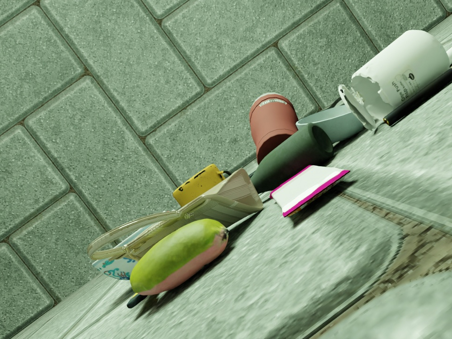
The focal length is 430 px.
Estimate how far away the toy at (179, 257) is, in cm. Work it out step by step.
Endpoints: (133, 290), (221, 223)
Real size ≈ 11.9 cm
Size in pixels = √((221 − 133)² + (290 − 223)²) = 111 px
Depth = focal length × real size / size in pixels = 430 × 11.9 / 111 = 46.1 cm
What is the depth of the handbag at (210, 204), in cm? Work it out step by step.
Endpoints: (92, 260), (252, 183)
Real size ≈ 21.6 cm
Size in pixels = √((252 − 92)² + (260 − 183)²) = 178 px
Depth = focal length × real size / size in pixels = 430 × 21.6 / 178 = 52.2 cm
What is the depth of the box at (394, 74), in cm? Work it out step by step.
Endpoints: (351, 111), (437, 40)
Real size ≈ 13.9 cm
Size in pixels = √((437 − 351)² + (111 − 40)²) = 112 px
Depth = focal length × real size / size in pixels = 430 × 13.9 / 112 = 53.4 cm
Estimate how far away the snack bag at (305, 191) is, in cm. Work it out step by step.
Endpoints: (283, 216), (349, 170)
Real size ≈ 8.6 cm
Size in pixels = √((349 − 283)² + (216 − 170)²) = 80 px
Depth = focal length × real size / size in pixels = 430 × 8.6 / 80 = 46.2 cm
